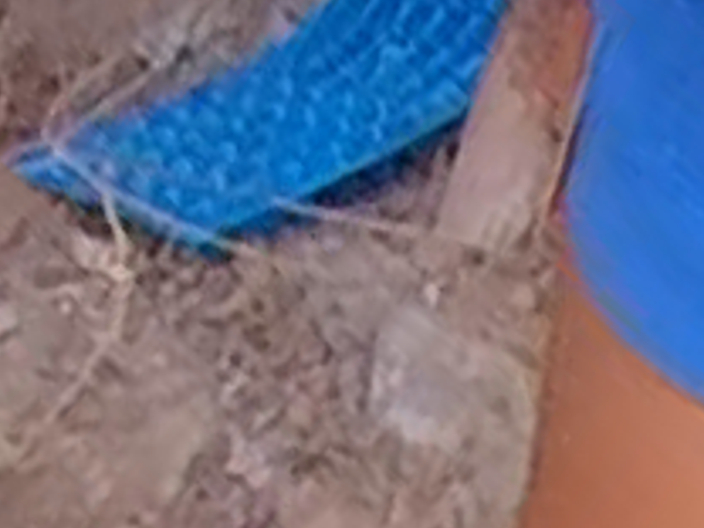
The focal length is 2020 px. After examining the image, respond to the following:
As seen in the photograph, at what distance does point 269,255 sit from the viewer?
1413 millimetres

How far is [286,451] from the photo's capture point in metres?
1.290

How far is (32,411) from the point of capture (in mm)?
1289

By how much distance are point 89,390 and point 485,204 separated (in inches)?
11.30

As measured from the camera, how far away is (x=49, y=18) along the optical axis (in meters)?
1.951

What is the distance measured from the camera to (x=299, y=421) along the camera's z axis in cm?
130.3

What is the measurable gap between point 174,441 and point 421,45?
0.534 meters

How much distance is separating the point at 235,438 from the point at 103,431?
84 mm

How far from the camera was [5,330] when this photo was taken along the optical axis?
53.53 inches

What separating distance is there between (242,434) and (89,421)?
0.097m

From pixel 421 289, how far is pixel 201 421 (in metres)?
0.167

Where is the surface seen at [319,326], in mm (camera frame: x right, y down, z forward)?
(-21, 42, 1350)

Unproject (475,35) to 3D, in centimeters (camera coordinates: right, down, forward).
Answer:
(10.7, -19.8, 175.1)

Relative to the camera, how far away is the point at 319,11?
1.720 metres

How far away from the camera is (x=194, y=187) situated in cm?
153.9

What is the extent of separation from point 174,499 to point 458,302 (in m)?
0.220

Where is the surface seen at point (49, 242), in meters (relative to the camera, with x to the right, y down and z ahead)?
(-0.219, -0.016, 1.478)

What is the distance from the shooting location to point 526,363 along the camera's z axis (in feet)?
4.072
